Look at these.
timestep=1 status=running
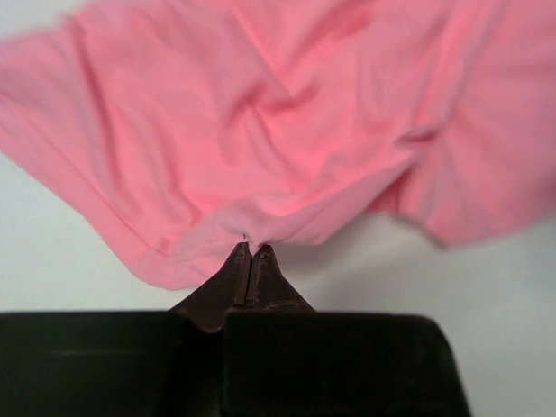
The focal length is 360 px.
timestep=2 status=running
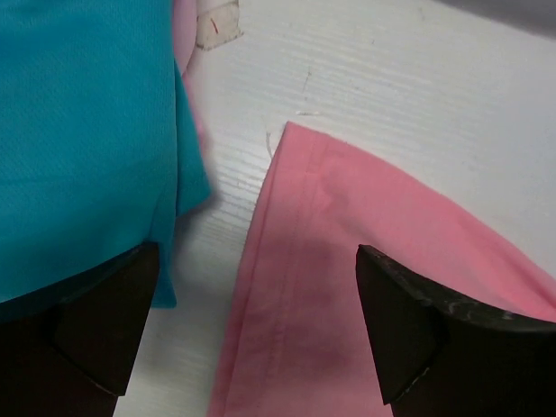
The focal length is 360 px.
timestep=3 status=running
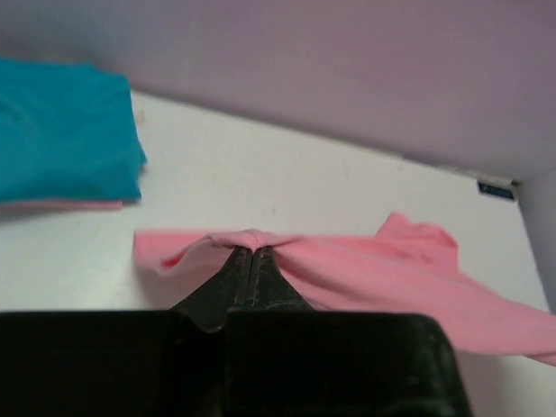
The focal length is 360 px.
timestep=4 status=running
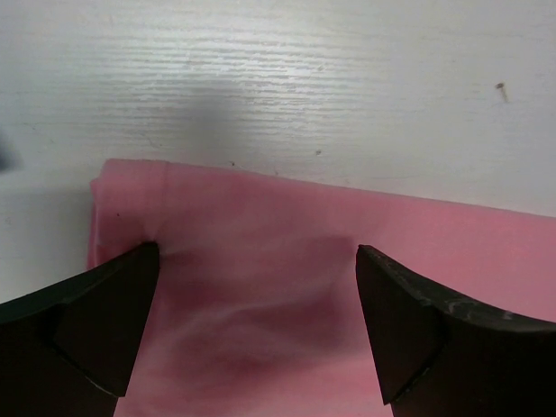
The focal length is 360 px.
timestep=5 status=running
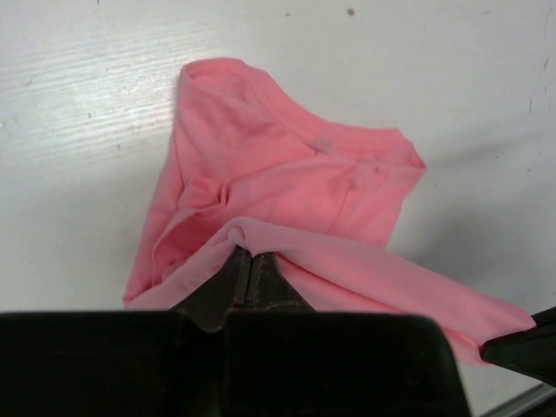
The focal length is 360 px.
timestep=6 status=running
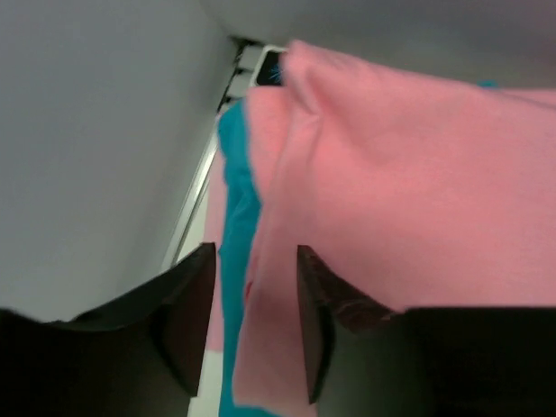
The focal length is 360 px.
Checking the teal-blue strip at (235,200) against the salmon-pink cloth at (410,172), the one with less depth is the salmon-pink cloth.
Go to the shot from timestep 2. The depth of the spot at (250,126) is 0.19m.
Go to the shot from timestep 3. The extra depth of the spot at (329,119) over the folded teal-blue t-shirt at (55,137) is 0.22m.
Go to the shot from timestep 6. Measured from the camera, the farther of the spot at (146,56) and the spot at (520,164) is the spot at (146,56).
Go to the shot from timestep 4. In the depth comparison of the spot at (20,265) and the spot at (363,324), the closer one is the spot at (20,265).
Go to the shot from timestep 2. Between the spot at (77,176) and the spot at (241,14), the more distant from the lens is the spot at (241,14).
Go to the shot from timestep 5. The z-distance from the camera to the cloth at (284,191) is 0.29m.
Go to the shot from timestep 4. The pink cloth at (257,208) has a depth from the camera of 0.15m.
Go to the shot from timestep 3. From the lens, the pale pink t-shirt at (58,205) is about 0.45m away.
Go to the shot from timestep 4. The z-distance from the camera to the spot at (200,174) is 0.15m.
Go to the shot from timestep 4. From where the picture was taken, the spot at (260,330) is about 0.17m away.
